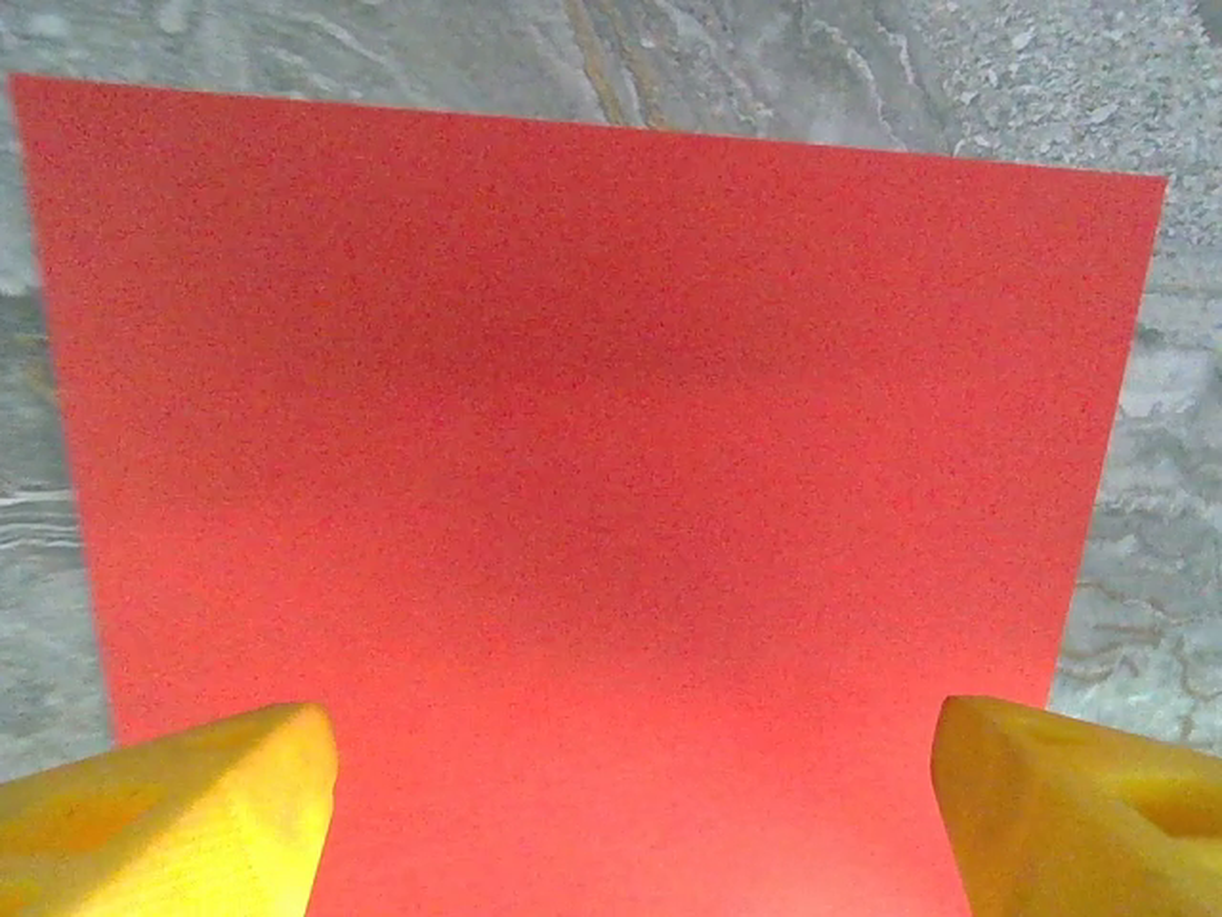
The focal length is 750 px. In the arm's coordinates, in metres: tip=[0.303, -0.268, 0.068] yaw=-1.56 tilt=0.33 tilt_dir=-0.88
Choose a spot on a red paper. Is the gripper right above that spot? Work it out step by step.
Red paper: at (631, 467)
Going straight down, the gripper lands at: (562, 583)
Offset right in the picture ≈ 0.013 m
Offset up in the picture ≈ 0.022 m
Picture right, in the arm's axes = (cos(yaw), sin(yaw)) = (cos(-1.56), sin(-1.56)) = (0.011, -1.000)
Picture up, in the arm's axes = (-sin(yaw), cos(yaw)) = (1.000, 0.011)
Move = offset right × picture right + offset up × picture up = 0.013 × (0.011, -1.000) + 0.022 × (1.000, 0.011) = (0.022, -0.013) m
New position = tip + move = (0.303, -0.268) + (0.022, -0.013) = (0.325, -0.281) m
Length of the move = √(0.022² + (-0.013)²) = 0.026 m
Lined up (within 0.02 m)? 0.026 ≥ 0.02, so no
